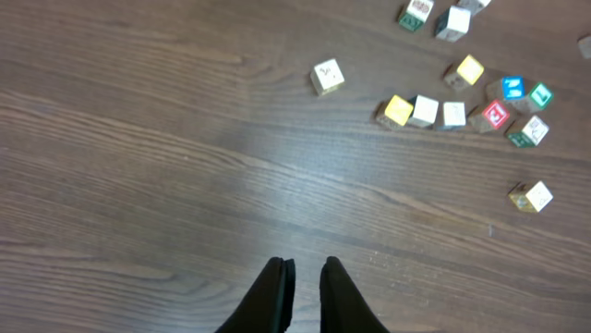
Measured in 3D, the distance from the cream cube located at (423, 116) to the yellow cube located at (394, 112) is 0.039 m.
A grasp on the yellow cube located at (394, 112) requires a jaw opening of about 0.036 m.
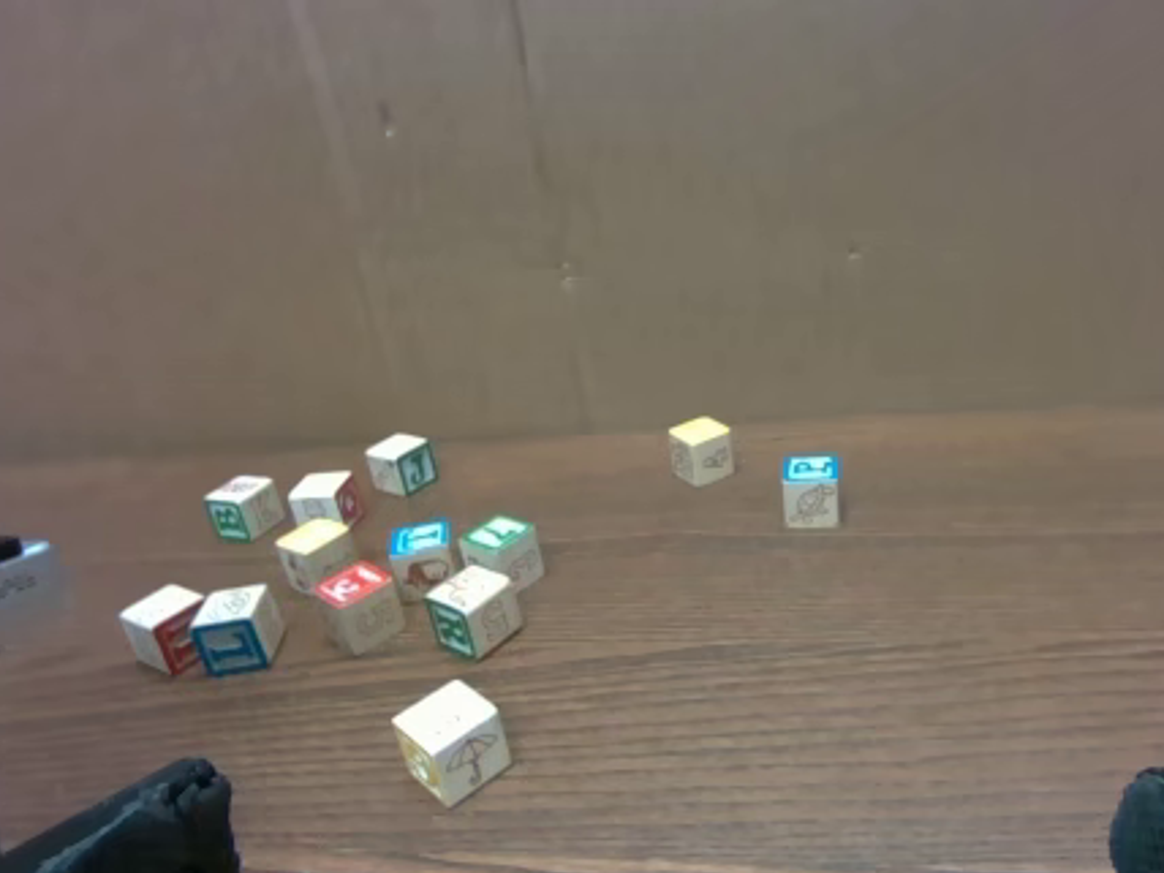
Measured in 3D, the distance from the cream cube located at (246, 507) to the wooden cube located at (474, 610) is 0.227 m.
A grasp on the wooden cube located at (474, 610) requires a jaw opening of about 0.044 m.
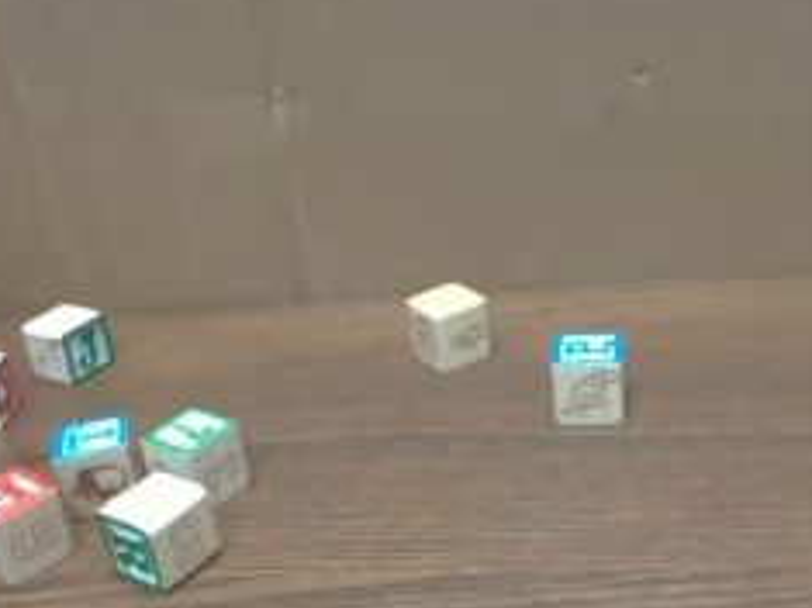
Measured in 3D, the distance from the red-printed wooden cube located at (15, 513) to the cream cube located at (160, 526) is 0.063 m.
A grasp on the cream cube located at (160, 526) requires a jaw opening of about 0.044 m.
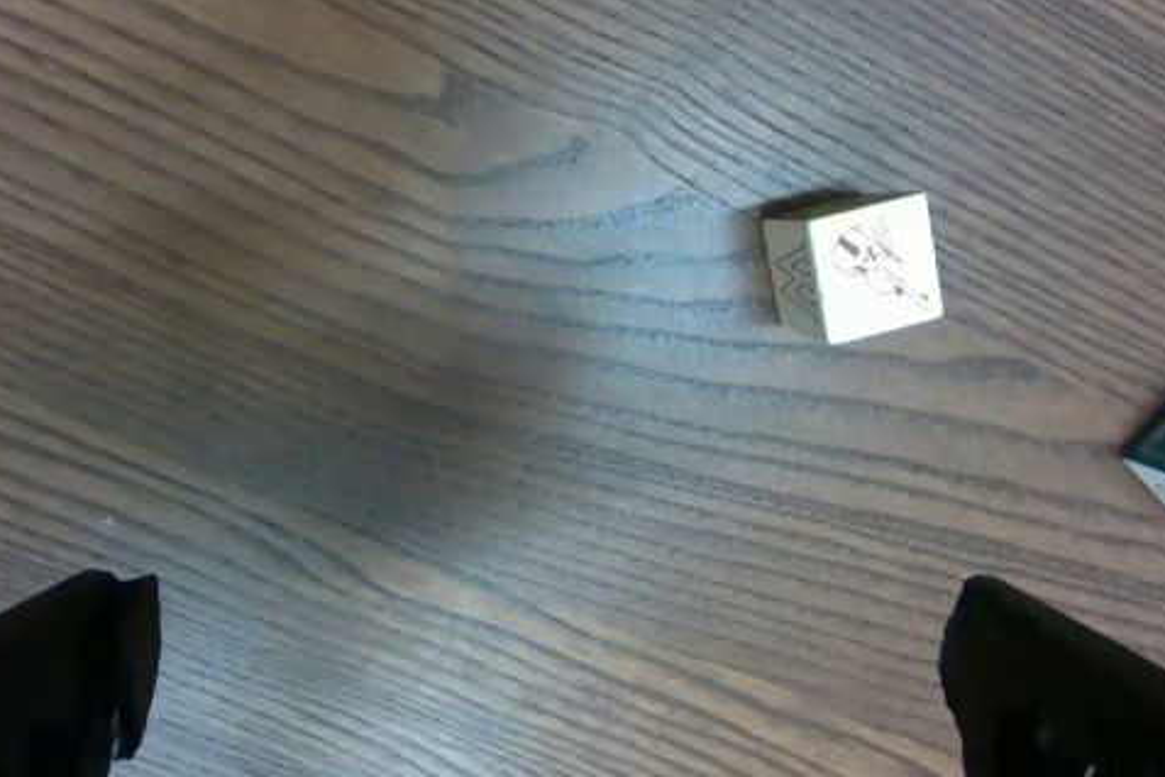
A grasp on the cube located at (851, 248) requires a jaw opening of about 0.038 m.
